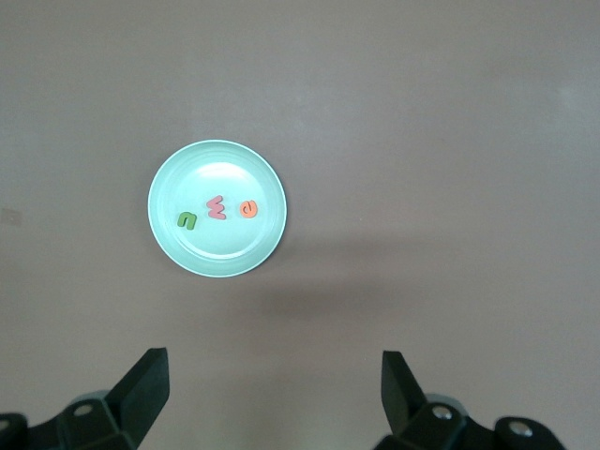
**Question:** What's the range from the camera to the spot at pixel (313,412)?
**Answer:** Around 59.6 cm.

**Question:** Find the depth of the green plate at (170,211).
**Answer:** Roughly 53.6 cm.

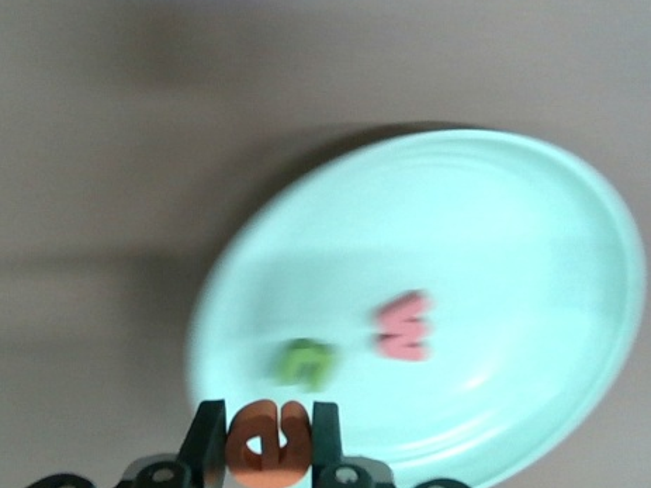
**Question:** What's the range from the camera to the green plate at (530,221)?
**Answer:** Around 24.2 cm.

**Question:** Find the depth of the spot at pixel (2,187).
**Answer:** Roughly 19.8 cm.

